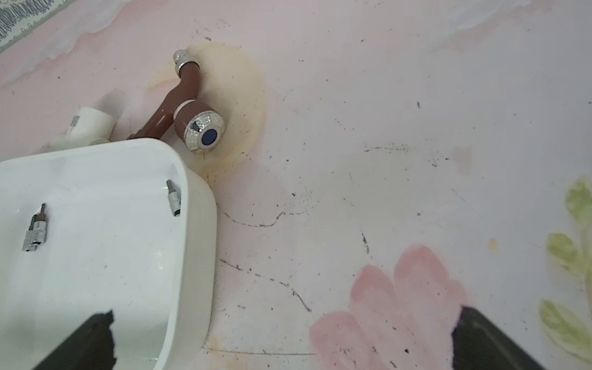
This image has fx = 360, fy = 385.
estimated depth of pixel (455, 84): 10.6 inches
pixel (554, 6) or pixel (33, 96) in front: pixel (554, 6)
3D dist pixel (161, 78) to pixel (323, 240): 9.2 inches
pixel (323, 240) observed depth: 10.8 inches
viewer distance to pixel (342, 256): 10.6 inches
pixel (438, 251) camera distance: 9.8 inches
